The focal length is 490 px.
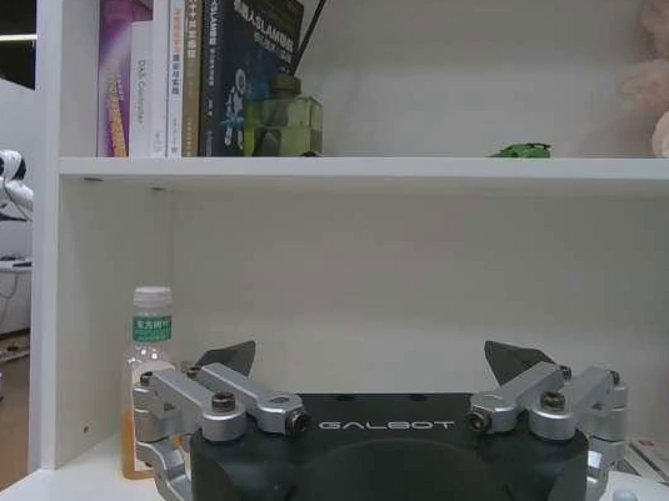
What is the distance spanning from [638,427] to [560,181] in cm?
39.9

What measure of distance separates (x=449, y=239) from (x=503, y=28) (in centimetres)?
29.8

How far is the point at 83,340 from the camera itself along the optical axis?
22.94 inches

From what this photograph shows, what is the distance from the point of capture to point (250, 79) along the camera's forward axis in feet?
2.01

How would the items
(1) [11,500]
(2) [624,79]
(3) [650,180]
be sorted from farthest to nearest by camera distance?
(2) [624,79], (1) [11,500], (3) [650,180]

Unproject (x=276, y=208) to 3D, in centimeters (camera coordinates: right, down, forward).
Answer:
(-8.5, -6.3, 72.9)

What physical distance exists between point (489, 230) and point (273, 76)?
1.148 ft

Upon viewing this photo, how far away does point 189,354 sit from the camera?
76.5 centimetres

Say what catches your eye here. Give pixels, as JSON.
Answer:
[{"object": "tiny green toy car", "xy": [519, 153]}]

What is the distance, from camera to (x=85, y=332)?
58.7 centimetres

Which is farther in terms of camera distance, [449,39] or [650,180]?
[449,39]

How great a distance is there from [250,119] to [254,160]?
0.14 m

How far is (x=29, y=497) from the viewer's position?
49.4 centimetres

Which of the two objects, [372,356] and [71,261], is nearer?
[71,261]

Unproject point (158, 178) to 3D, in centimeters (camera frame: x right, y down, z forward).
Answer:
(-19.8, -8.2, 55.4)

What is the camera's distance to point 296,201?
0.72 m

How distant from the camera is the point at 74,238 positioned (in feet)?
1.84

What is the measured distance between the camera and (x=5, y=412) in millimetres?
2595
